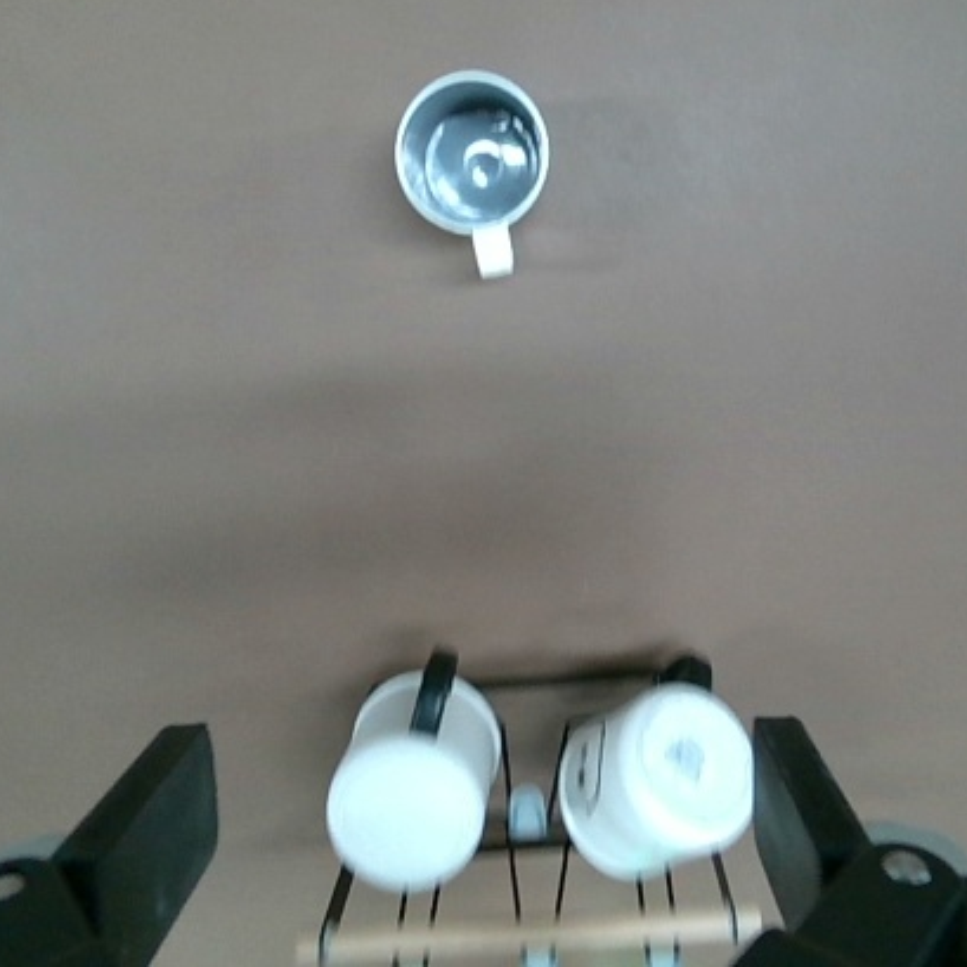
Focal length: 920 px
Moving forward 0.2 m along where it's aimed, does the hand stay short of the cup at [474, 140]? Yep
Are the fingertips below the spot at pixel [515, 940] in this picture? Nope.
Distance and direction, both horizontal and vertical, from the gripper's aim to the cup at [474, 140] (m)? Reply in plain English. 0.028 m to the left and 0.172 m up, roughly.
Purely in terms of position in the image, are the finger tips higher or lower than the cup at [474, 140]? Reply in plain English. The finger tips are lower in the image.
